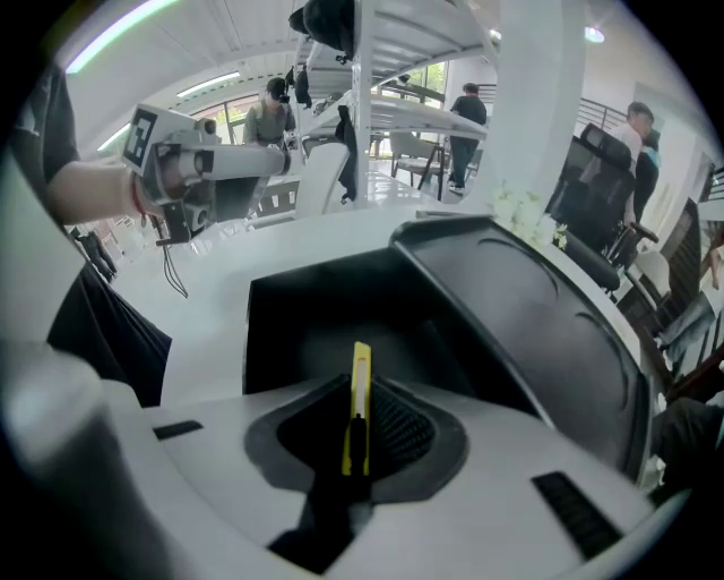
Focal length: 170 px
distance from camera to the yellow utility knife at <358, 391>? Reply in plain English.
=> From the viewpoint of this photo, the yellow utility knife at <358, 391> is 10.3 cm away.
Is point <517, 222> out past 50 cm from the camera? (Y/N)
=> N.
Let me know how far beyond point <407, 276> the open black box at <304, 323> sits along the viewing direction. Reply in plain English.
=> The difference in camera distance, the open black box at <304, 323> minus point <407, 276>, is 2.6 cm.
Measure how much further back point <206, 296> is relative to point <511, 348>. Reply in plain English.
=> Compared with point <511, 348>, point <206, 296> is farther from the lens by 11.1 cm.
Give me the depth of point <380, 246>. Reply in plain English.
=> The distance from the camera to point <380, 246> is 25.5 cm.
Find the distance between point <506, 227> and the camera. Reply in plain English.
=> The distance from the camera to point <506, 227> comes out to 30.8 cm.
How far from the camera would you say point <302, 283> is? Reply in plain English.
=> From the viewpoint of this photo, point <302, 283> is 12.9 cm away.
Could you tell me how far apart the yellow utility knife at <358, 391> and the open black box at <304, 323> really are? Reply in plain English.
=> distance from the yellow utility knife at <358, 391> to the open black box at <304, 323> is roughly 8.2 cm
